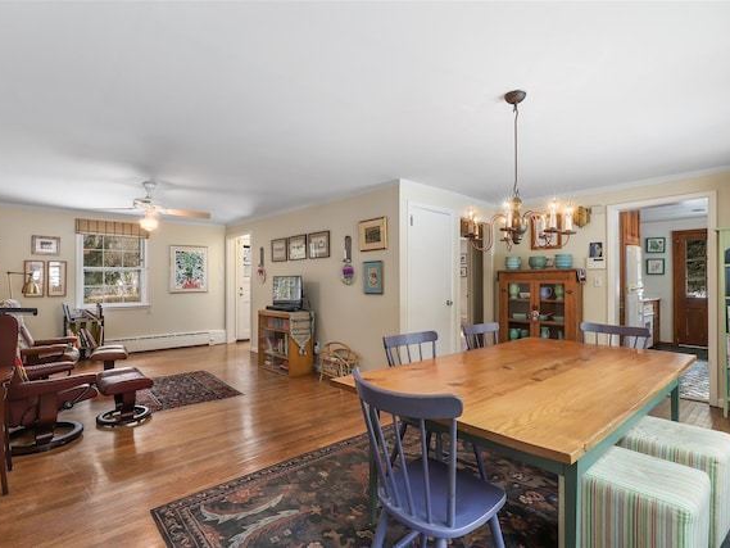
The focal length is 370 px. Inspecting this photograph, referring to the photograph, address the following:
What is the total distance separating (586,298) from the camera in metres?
4.55

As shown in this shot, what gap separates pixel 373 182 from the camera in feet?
13.8

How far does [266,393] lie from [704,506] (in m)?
3.53

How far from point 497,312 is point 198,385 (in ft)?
13.1

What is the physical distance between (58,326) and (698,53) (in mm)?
7449

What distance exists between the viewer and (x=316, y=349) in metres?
5.19

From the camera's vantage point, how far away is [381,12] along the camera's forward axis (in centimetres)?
153

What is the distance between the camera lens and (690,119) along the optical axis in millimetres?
2667

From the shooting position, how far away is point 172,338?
6.52 metres

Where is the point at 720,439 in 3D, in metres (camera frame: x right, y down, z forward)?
(1.77, 0.83, 1.95)

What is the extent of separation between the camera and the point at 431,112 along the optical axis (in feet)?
8.12

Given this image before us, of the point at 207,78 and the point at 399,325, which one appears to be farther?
the point at 399,325

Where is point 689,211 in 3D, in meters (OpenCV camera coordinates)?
(5.11, -0.99, 6.13)

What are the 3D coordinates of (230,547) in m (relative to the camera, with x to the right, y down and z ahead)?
(-0.63, 1.28, 1.73)

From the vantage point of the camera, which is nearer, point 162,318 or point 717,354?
point 717,354

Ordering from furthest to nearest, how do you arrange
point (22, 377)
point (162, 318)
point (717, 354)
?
point (162, 318) → point (717, 354) → point (22, 377)

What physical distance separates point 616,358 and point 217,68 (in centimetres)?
294

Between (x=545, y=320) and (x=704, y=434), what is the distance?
9.25 ft

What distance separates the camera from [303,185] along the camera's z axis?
14.1 ft

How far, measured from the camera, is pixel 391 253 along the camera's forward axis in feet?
13.8

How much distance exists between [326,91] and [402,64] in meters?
0.49

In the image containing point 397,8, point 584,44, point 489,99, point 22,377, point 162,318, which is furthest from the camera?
point 162,318

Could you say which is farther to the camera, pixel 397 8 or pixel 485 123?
pixel 485 123
